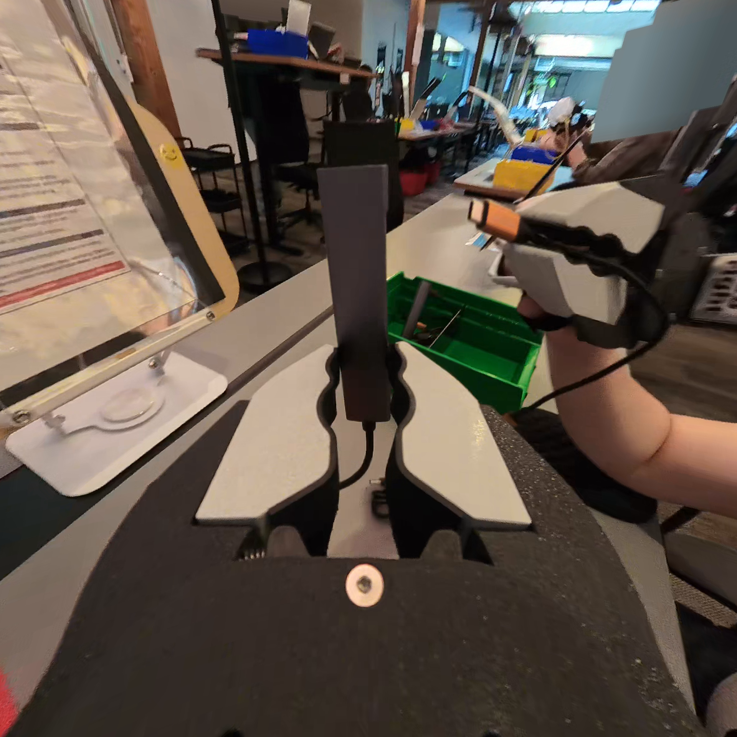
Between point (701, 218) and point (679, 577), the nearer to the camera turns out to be point (701, 218).
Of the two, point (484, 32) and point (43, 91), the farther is point (484, 32).
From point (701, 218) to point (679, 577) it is 53.5 centimetres.
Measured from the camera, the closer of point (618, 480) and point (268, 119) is point (618, 480).
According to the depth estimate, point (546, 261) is 14.5 centimetres from the camera.
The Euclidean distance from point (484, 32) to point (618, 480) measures 720.1 centimetres.
